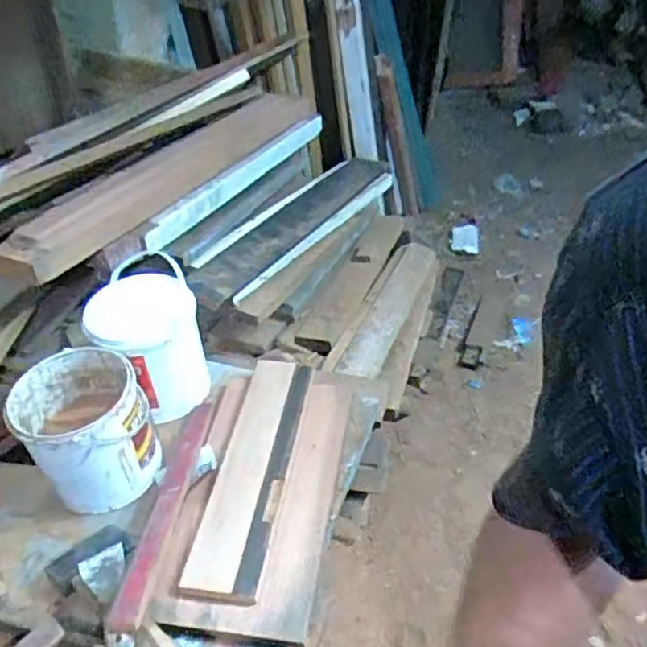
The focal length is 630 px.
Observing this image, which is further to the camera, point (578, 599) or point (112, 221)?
point (112, 221)

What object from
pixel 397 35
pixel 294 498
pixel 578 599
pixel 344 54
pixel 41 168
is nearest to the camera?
pixel 578 599

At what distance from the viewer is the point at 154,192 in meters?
1.290

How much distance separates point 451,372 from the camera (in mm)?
1975

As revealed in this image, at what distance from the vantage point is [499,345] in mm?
2114

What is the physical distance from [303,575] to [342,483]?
0.182 m

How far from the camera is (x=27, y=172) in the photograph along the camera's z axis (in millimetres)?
1064

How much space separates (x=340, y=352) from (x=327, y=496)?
0.438 meters

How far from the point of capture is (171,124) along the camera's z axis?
1387mm

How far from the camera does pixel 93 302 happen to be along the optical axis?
104.5cm

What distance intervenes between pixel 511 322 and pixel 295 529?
151.2 cm

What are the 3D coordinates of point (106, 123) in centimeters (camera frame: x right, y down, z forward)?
(-44.5, -41.1, 129.1)

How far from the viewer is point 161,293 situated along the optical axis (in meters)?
1.102

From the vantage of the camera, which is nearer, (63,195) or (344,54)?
(63,195)

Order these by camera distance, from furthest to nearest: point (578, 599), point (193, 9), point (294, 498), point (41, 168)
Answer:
point (193, 9) > point (41, 168) > point (294, 498) > point (578, 599)

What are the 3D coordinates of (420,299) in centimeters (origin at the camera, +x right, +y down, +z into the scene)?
(27.1, -6.6, 175.7)

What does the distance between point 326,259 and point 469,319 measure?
0.901m

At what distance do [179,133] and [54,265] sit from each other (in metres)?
0.541

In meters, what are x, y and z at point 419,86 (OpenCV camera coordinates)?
(0.411, -1.013, 2.687)

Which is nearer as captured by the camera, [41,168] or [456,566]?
[41,168]

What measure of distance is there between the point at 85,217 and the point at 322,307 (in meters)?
0.564

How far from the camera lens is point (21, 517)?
0.983m

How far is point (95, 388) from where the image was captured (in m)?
1.058
